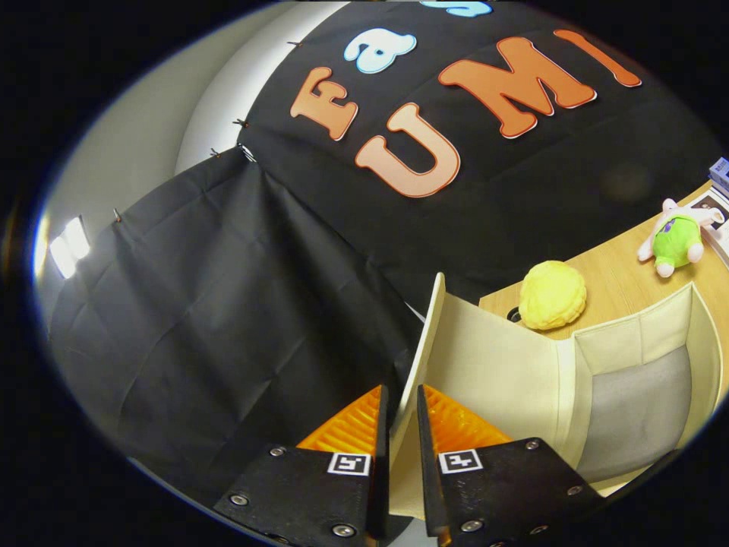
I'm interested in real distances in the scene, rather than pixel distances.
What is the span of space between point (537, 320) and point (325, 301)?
27.04 inches

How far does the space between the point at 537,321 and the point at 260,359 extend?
78.6cm

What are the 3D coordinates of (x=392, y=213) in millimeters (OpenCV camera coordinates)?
(96, -243, 856)

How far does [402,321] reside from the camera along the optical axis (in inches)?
36.89

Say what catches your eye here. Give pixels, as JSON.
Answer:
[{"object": "cream storage box lid", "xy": [484, 357]}]

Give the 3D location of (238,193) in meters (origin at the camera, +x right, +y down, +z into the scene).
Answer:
(-0.556, -0.397, 0.933)

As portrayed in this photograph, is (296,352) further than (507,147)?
Yes

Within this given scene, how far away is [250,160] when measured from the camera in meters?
1.018

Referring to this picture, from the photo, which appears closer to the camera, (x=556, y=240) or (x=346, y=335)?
(x=556, y=240)

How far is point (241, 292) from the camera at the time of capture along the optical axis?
77.6 cm

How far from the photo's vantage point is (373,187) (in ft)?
2.711

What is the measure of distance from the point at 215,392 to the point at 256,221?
0.722m

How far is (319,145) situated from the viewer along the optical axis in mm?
815

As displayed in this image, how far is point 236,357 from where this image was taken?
0.683 meters

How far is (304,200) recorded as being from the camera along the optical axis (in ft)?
3.374

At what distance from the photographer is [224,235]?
0.844 m

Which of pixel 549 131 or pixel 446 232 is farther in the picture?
pixel 446 232

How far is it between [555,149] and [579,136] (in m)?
0.096
